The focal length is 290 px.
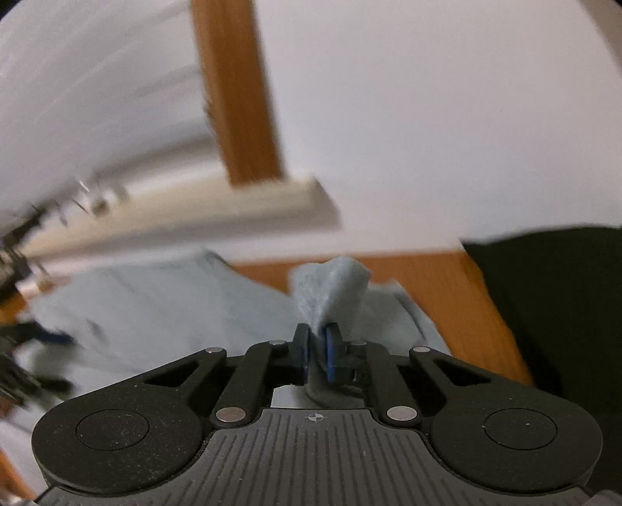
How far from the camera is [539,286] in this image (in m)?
0.264

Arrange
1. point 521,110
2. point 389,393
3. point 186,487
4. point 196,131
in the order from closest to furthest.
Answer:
point 186,487 < point 389,393 < point 521,110 < point 196,131

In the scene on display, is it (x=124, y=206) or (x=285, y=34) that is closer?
(x=285, y=34)

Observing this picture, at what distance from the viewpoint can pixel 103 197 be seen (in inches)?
17.59

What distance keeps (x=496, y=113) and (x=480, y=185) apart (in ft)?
0.316

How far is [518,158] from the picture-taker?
29.3 cm

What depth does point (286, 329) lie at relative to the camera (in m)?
0.281

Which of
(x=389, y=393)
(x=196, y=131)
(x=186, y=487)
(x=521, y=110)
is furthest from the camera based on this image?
(x=196, y=131)

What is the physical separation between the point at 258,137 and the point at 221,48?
125 mm

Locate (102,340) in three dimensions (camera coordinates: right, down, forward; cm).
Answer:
(-28.7, 10.9, 29.5)

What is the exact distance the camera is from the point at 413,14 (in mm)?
230

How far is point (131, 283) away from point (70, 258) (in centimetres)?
33.9

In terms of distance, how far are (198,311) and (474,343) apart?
0.309m

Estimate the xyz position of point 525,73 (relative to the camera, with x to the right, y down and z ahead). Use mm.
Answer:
(251, -225, 234)

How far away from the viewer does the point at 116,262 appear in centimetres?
49.2

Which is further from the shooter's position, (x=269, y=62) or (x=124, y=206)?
(x=124, y=206)

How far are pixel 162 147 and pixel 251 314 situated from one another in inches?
13.13

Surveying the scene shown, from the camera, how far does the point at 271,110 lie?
31.3cm

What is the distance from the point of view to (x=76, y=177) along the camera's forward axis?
46.7cm

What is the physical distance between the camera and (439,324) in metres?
0.279

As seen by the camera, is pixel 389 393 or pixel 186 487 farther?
pixel 389 393

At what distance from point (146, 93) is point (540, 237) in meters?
0.663

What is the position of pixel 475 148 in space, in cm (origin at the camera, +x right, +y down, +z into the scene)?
(19.1, -13.3, 30.1)
